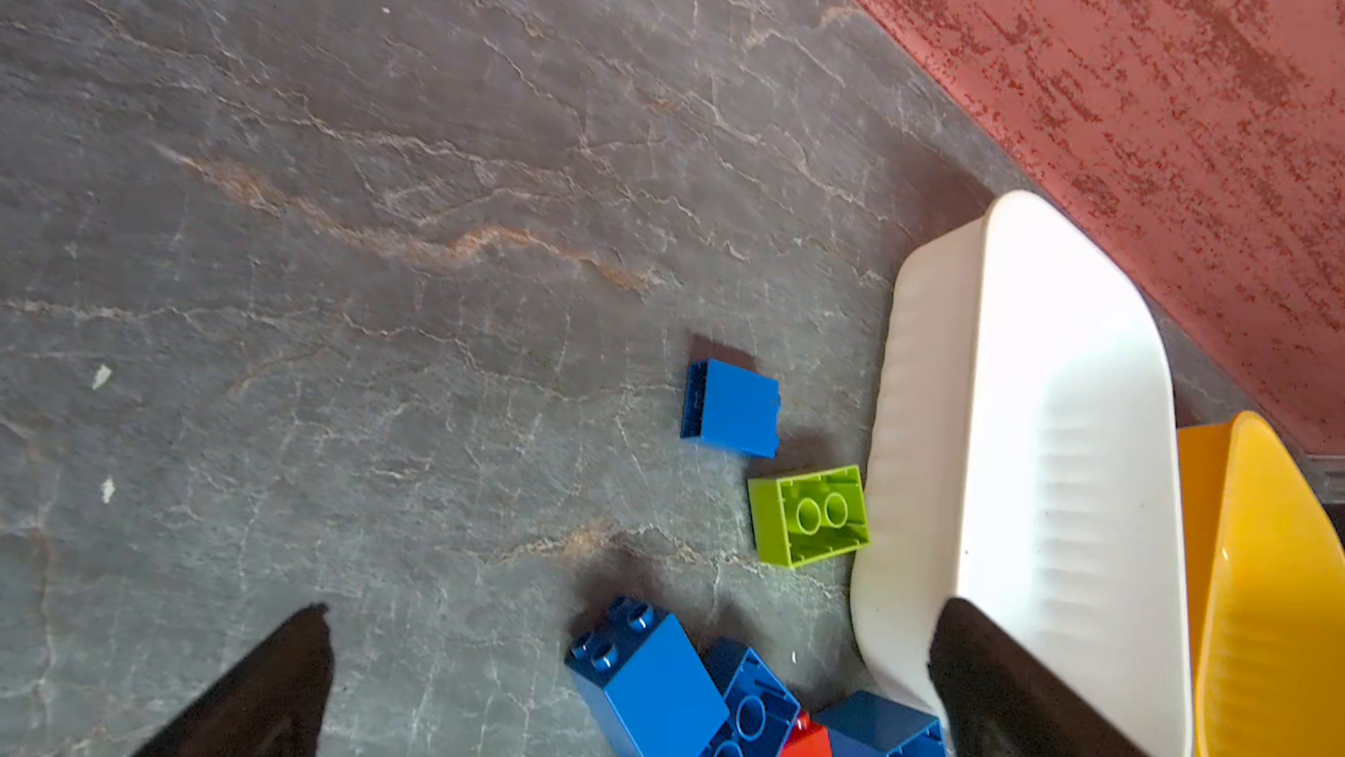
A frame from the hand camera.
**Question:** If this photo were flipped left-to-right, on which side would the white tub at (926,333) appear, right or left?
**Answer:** left

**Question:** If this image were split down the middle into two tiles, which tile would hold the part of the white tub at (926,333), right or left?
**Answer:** right

